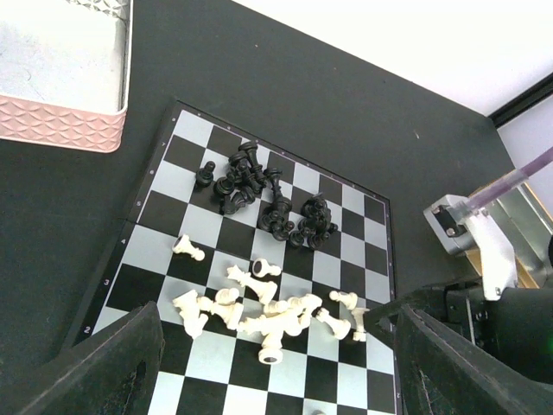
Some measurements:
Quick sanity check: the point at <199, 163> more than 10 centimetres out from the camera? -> Yes.
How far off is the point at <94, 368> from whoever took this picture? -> Approximately 6.7 centimetres.
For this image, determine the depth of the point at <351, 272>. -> Approximately 33.7 centimetres.
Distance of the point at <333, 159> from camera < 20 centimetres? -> No.
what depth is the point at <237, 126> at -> Approximately 35.0 centimetres.
